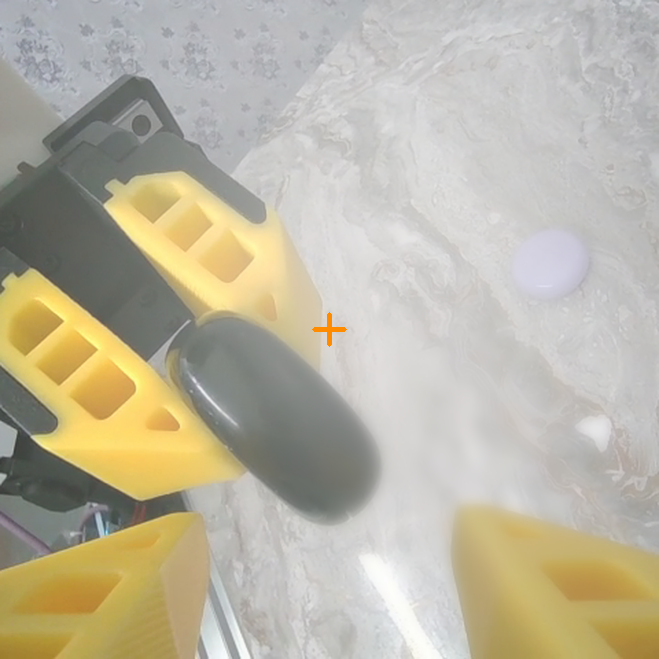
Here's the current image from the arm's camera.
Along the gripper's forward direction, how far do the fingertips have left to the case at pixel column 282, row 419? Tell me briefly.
Around 1.0 cm to go.
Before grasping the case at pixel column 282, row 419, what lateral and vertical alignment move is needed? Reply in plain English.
Needs 0.8 cm to the left and 1.7 cm up to point at the case at pixel column 282, row 419.
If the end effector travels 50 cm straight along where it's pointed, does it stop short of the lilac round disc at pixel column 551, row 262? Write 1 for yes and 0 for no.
0
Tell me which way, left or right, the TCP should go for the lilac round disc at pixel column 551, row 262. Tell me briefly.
Right, as far as I can tell.
